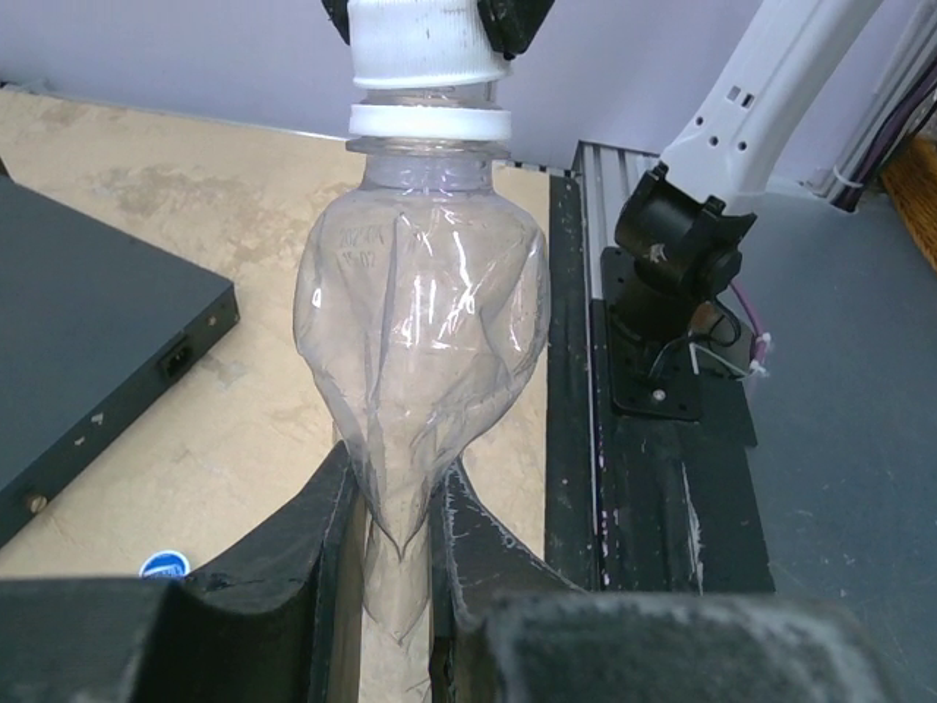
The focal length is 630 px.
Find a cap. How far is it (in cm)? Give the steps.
Position in the image: (419, 43)
Opposite edges: (350, 44), (489, 44)
Size in the image = 489 - 350 = 139 px
Real size ≈ 2.4 cm
Distance = focal length · real size / size in the image = 630 · 2.4 / 139 = 10.9 cm
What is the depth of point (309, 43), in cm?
70.2
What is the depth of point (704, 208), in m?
0.426
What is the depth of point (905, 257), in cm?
66.9
